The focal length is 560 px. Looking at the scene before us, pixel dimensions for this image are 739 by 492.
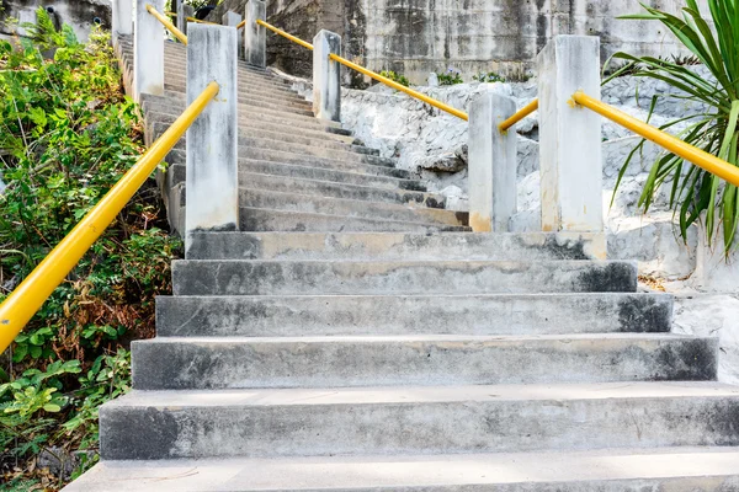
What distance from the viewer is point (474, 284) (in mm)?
2816

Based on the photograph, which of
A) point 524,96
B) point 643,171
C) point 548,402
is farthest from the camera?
point 524,96

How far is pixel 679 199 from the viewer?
3748 millimetres

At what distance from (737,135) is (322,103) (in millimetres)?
4700

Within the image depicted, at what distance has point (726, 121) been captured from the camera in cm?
334

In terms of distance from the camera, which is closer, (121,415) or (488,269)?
(121,415)

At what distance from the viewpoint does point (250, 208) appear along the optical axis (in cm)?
338

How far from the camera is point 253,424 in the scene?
1.89 meters

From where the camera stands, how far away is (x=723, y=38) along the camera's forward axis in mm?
3299

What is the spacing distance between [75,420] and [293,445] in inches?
49.6

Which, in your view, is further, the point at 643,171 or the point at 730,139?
the point at 643,171

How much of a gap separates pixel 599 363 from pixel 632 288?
2.54ft

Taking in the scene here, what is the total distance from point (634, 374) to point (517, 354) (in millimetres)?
491

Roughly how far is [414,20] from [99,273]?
20.6ft

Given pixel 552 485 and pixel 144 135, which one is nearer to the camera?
pixel 552 485

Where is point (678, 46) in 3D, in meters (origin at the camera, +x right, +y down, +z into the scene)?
(4.31, -2.79, 7.88)

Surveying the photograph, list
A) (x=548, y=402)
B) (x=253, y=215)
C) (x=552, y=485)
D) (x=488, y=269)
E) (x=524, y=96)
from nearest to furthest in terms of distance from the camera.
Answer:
(x=552, y=485) < (x=548, y=402) < (x=488, y=269) < (x=253, y=215) < (x=524, y=96)

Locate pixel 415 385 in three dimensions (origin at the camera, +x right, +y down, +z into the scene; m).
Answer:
(0.18, 0.54, 2.20)

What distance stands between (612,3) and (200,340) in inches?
317

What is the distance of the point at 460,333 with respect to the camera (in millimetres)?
2490

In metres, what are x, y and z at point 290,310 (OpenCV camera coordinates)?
(-0.35, 0.28, 2.46)

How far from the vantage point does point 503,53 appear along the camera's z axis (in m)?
7.96

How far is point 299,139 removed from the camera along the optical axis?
18.9 feet
